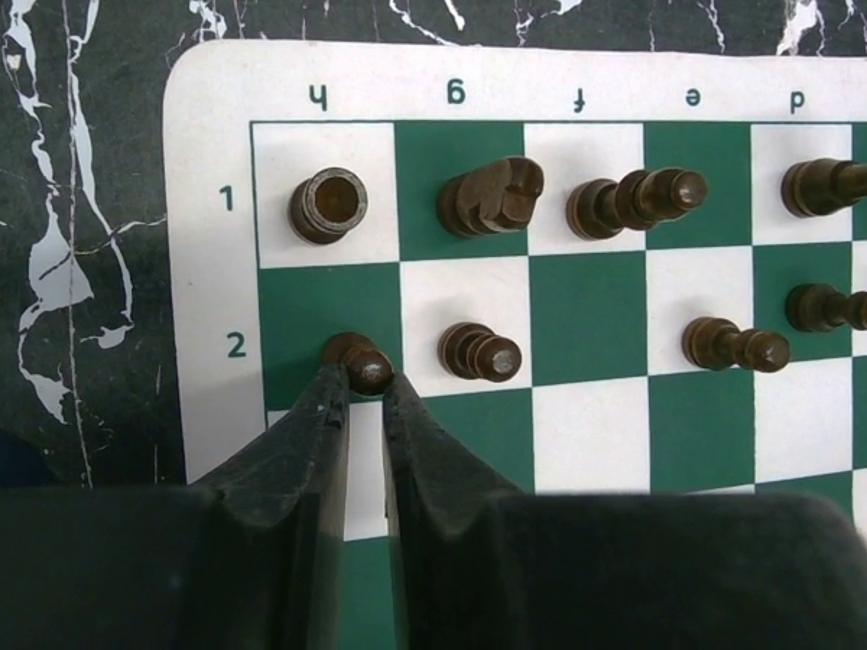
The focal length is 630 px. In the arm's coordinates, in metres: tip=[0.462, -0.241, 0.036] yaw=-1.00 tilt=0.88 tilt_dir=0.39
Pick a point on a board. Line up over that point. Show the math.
Board: pixel (864, 426)
Going straight down, the gripper lands at: (364, 383)
Offset right in the image ≈ 0.167 m
Offset up in the image ≈ -0.021 m
Image right, in the arm's axes = (cos(yaw), sin(yaw)) = (cos(-1.00), sin(-1.00)) = (0.540, -0.841)
Image up, in the arm's axes = (-sin(yaw), cos(yaw)) = (0.841, 0.540)
Move = offset right · image right + offset up · image up = 0.167 · (0.540, -0.841) + (-0.021) · (0.841, 0.540) = (0.073, -0.152) m
Target = tip + move = (0.462, -0.241) + (0.073, -0.152) = (0.535, -0.393) m
Length of the move = √(0.073² + (-0.152)²) = 0.169 m
Lined up before the move (within 0.02 m)? 0.169 ≥ 0.02, so no
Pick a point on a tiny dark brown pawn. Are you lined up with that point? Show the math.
Tiny dark brown pawn: pixel (477, 354)
Going straight down, the gripper lands at: (364, 383)
Offset right in the image ≈ 0.027 m
Offset up in the image ≈ 0.007 m
Image right, in the arm's axes = (cos(yaw), sin(yaw)) = (cos(-1.00), sin(-1.00)) = (0.540, -0.841)
Image up, in the arm's axes = (-sin(yaw), cos(yaw)) = (0.841, 0.540)
Move = offset right · image right + offset up · image up = 0.027 · (0.540, -0.841) + 0.007 · (0.841, 0.540) = (0.020, -0.019) m
Target = tip + move = (0.462, -0.241) + (0.020, -0.019) = (0.482, -0.260) m
Length of the move = √(0.020² + (-0.019)²) = 0.028 m
Lined up (within 0.02 m)? 0.028 ≥ 0.02, so no
